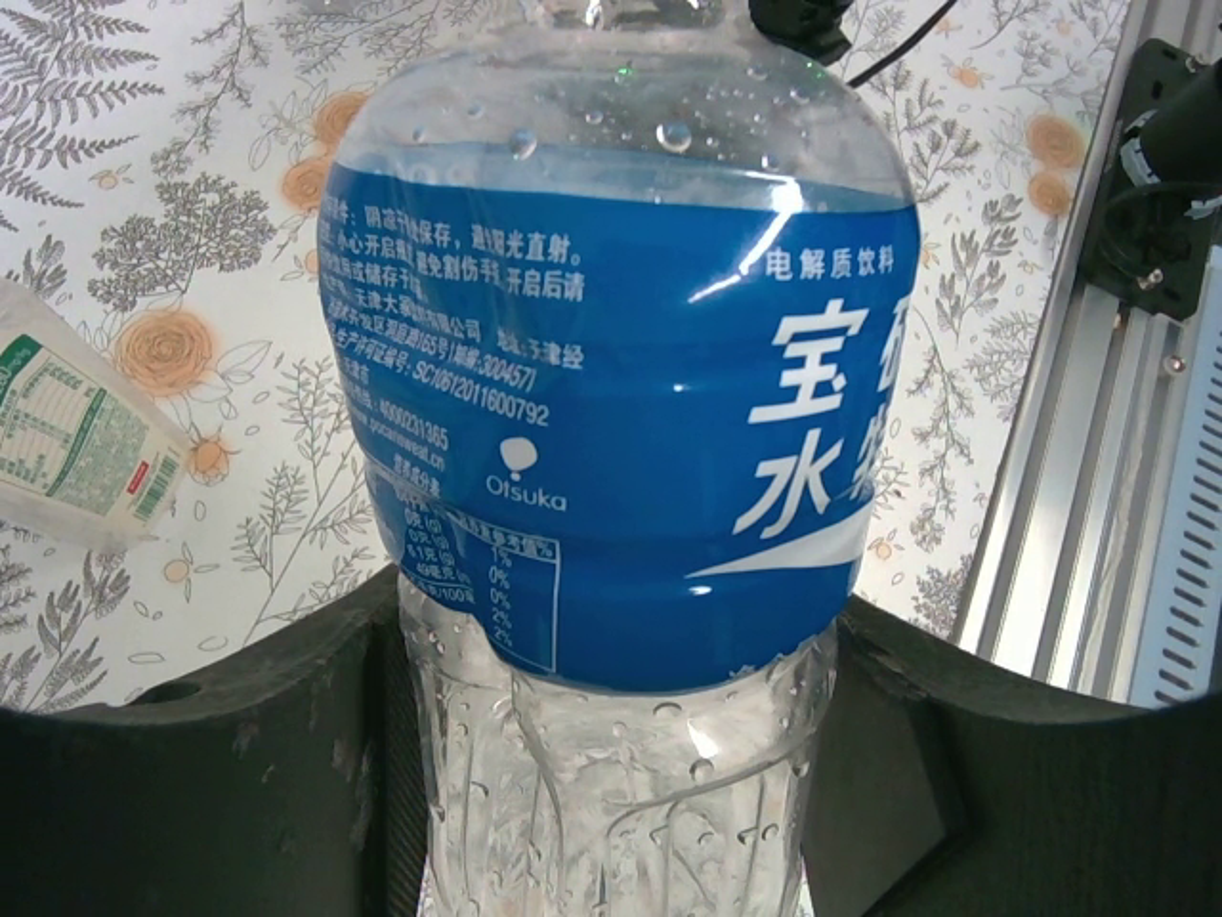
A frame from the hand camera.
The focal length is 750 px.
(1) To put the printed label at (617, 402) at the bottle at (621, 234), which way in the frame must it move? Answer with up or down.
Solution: Up
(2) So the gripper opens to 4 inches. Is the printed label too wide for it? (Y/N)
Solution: N
